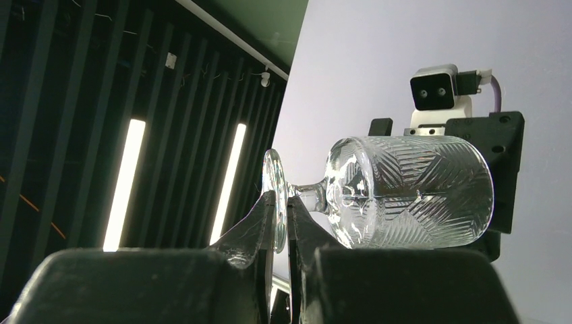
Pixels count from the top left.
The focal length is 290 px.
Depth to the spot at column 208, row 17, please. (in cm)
183.2
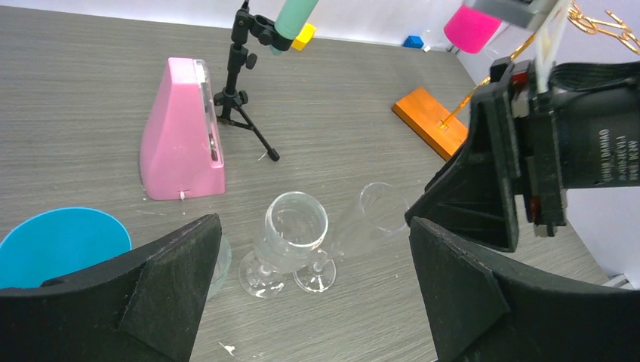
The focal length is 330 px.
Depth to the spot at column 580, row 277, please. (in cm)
66.4
